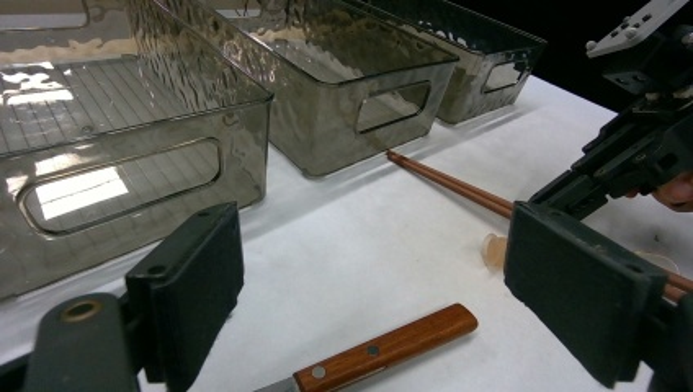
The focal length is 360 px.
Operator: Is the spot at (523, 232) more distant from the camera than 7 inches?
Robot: no
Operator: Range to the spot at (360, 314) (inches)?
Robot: 7.4
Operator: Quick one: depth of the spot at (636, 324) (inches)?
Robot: 2.5
